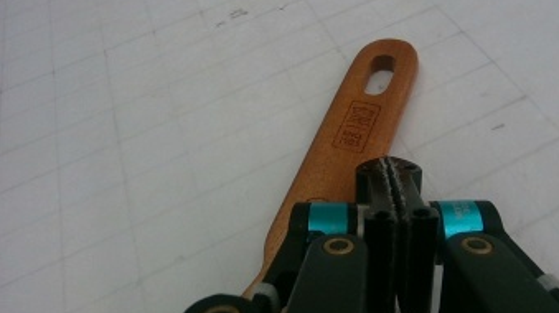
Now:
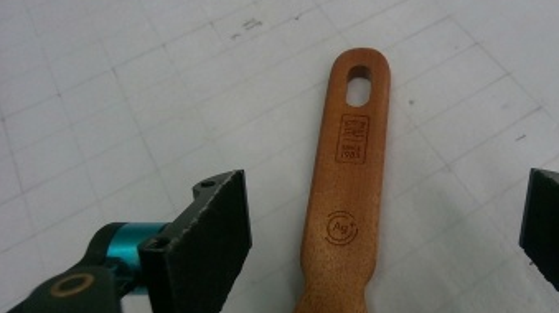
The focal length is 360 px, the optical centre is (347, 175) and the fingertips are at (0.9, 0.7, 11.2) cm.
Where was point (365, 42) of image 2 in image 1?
[344, 29]
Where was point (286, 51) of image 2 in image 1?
[264, 38]
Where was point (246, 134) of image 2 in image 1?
[209, 112]
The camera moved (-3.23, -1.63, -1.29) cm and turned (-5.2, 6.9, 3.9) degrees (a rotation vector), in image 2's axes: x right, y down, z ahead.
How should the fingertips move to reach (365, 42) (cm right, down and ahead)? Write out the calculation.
In image 1: (344, 29)
Lens distortion: small
Without the rotation = (344, 29) rotated by (5.2, -6.9, -3.9) degrees = (288, -10)
Shift in x = 288 − 365 = -77 px
Pixels from centre = 288 − 347 = -59 px
Depth = (focal length × move right − pixels from centre × move ahead) ÷ shift = (360 × (-3.23) − (-59) × (-1.29)) ÷ (-77) = (-1162.8 − 76.11) ÷ (-77) = -1238.91 ÷ (-77) = 16.1 cm
Right of the camera = (x − centre x) × depth ÷ focal length = (365 − 347) × 16.1 ÷ 360 = 0.8 cm
Down from the camera = (y − centre y) × depth ÷ focal length = (42 − 175) × 16.1 ÷ 360 = -5.9 cm
From the fingertips = (right, down, depth) − fingertips = (0.8, -5.9, 16.1) − (0.9, 0.7, 11.2) = (-0.1, -6.6, 4.9) cm
Is that point where the fingertips would close? no
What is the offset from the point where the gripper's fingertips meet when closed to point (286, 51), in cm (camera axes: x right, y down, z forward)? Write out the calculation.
In image 1: (264, 38)
Lens distortion: small
Without the rotation = (264, 38) rotated by (5.2, -6.9, -3.9) degrees = (201, 1)
Shift in x = 201 − 286 = -85 px
Pixels from centre = 201 − 347 = -146 px
Depth = (focal length × move right − pixels from centre × move ahead) ÷ shift = (360 × (-3.23) − (-146) × (-1.29)) ÷ (-85) = (-1162.8 − 188.34) ÷ (-85) = -1351.14 ÷ (-85) = 15.9 cm
Right of the camera = (x − centre x) × depth ÷ focal length = (286 − 347) × 15.9 ÷ 360 = -2.7 cm
Down from the camera = (y − centre y) × depth ÷ focal length = (51 − 175) × 15.9 ÷ 360 = -5.5 cm
From the fingertips = (right, down, depth) − fingertips = (-2.7, -5.5, 15.9) − (0.9, 0.7, 11.2) = (-3.6, -6.2, 4.7) cm
Is that point where the fingertips would close? no
